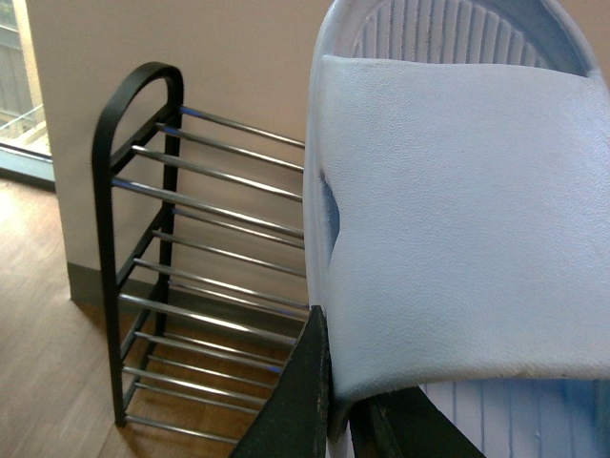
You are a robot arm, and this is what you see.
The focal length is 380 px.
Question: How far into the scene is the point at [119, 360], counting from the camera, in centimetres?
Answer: 51.2cm

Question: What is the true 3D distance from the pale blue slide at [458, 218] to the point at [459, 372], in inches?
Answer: 1.1in

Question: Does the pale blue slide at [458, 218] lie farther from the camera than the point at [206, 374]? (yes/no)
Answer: no

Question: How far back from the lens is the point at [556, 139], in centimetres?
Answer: 8.5cm

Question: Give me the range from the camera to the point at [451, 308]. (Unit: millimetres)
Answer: 64mm

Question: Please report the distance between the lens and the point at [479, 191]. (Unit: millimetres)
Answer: 76mm

